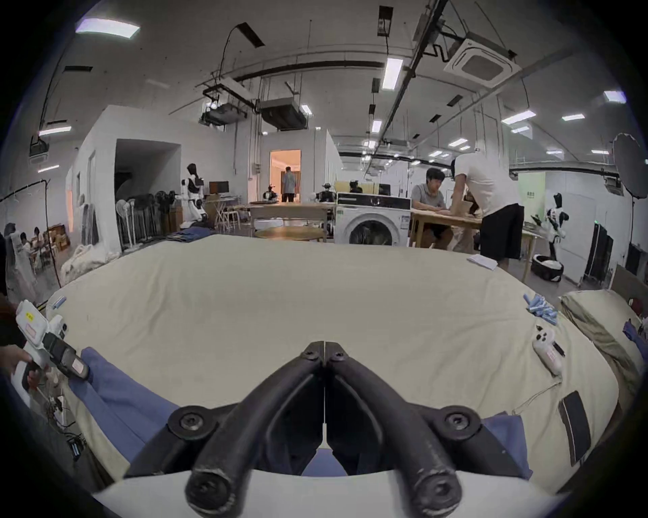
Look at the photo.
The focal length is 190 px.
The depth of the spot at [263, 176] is 6.12 m.
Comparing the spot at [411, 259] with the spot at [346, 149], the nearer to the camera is the spot at [411, 259].
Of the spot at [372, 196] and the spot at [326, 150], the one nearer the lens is the spot at [372, 196].
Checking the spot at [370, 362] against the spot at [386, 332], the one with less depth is the spot at [370, 362].
